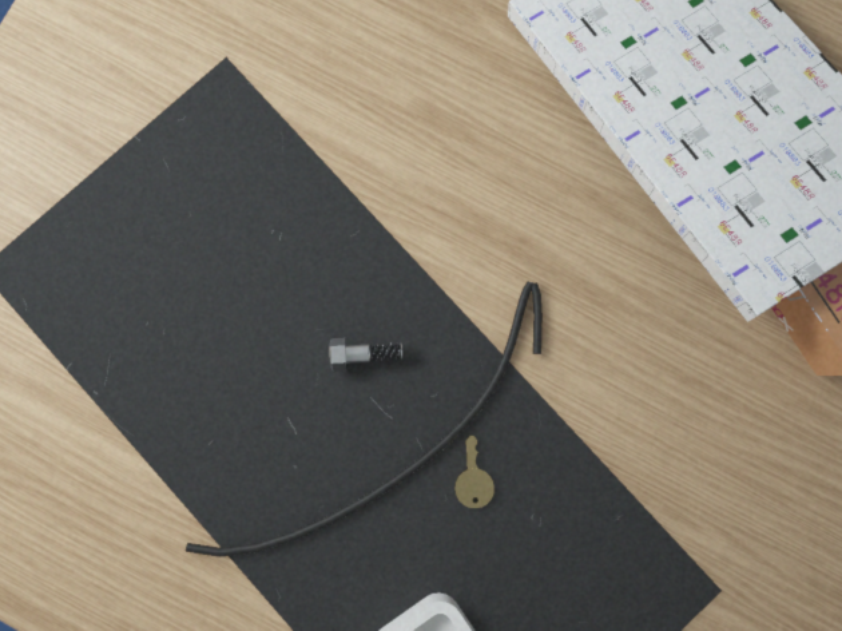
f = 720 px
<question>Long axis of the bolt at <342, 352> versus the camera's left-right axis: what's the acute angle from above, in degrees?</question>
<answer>4</answer>
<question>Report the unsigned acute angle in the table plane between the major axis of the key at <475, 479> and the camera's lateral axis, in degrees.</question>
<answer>69</answer>
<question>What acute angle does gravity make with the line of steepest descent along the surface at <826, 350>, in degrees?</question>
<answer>0</answer>
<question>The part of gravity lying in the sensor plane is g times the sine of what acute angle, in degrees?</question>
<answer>5</answer>
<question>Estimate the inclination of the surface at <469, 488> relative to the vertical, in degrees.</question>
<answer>90</answer>
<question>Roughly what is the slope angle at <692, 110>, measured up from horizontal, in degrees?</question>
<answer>10</answer>
